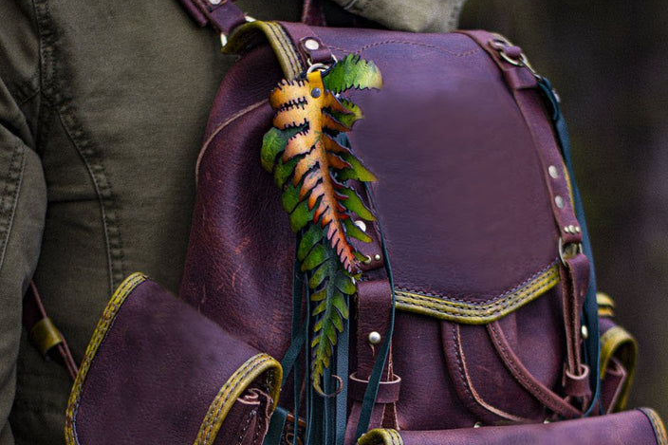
Operator: How distant is the green and orange leaf charm near (x=323, y=188) from the purple leather backpack near (x=369, y=411)?
A. 14.0 cm B. 6.4 cm
Robot: A. 14.0 cm
Operator: distance the spot at (x=303, y=57) and the spot at (x=174, y=156)
A. 11.0 cm B. 33.3 cm C. 23.0 cm D. 15.9 cm
Robot: A. 11.0 cm
Operator: Estimate how far from the lens the green and orange leaf charm is.
A. 47.5 cm B. 94.7 cm
Robot: B. 94.7 cm
Operator: Between the spot at (x=148, y=152) and the spot at (x=367, y=188), what's the distance?
A. 6.8 cm B. 14.5 cm C. 31.0 cm
Robot: B. 14.5 cm
Operator: the camera and the purple leather backpack near (x=369, y=411) less than 40 cm apart?
A. No B. Yes
Robot: A. No
Operator: Depth of the spot at (x=174, y=156) from the viewer?
A. 100.6 cm B. 208.2 cm
Robot: A. 100.6 cm
